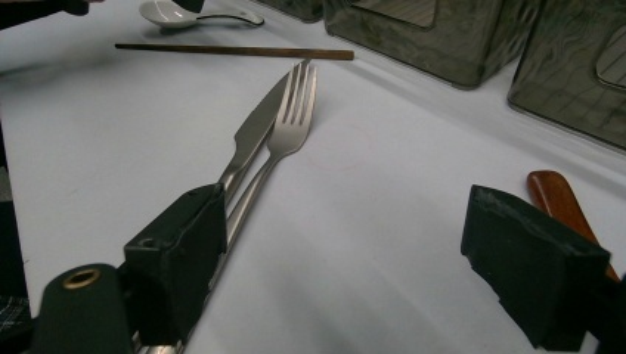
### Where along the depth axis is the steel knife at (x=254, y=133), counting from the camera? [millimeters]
201

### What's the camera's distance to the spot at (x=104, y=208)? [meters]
0.182

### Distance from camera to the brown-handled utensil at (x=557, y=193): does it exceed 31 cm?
No

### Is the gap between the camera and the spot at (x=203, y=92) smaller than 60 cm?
Yes

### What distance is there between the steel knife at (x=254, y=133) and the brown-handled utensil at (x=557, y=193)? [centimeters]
16.0

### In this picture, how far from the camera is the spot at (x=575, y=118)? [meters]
0.168

